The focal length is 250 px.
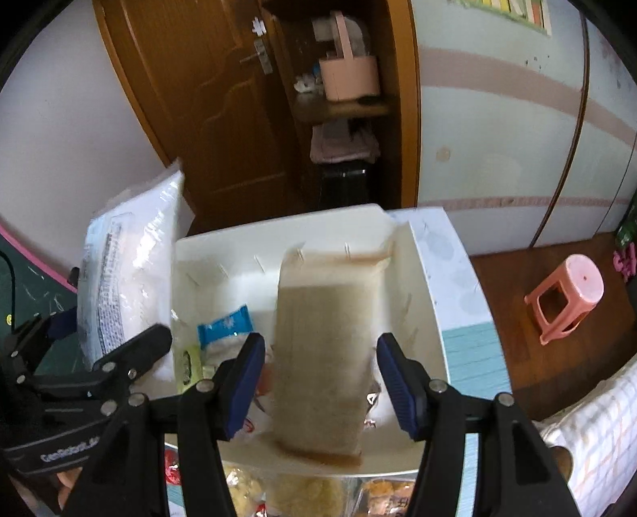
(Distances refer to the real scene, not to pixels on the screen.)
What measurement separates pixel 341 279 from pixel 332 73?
0.754 m

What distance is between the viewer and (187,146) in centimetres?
121.9

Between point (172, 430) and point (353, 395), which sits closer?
point (172, 430)

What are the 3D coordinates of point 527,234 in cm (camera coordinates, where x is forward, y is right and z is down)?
(90.5, 104.8, -13.9)

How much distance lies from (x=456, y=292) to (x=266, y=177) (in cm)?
138.2

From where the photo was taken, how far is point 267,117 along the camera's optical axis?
3.722 feet

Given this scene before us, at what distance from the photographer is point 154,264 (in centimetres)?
11.3

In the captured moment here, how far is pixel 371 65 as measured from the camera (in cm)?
57.2

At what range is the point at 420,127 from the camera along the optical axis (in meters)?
0.590

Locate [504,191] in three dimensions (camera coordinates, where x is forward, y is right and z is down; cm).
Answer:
(73.5, 72.2, -27.5)

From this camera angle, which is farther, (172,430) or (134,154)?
(134,154)

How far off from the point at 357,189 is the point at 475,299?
841 mm

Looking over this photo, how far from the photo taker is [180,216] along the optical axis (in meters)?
1.443

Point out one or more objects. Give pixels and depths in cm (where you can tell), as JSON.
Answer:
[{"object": "tray", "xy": [420, 286], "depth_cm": 20.1}, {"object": "pink stool", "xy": [565, 298]}, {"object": "table", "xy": [473, 359], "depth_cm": 21.2}, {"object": "long tan snack pack", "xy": [323, 351], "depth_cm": 11.0}, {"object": "brown door", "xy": [207, 117], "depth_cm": 109.7}, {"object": "blue-and-white pack", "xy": [227, 327], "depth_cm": 27.7}]

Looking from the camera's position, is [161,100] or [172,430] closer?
[172,430]

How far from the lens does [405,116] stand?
55.0 cm

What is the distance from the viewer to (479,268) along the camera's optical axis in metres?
1.000

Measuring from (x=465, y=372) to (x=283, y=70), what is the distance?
129.4cm
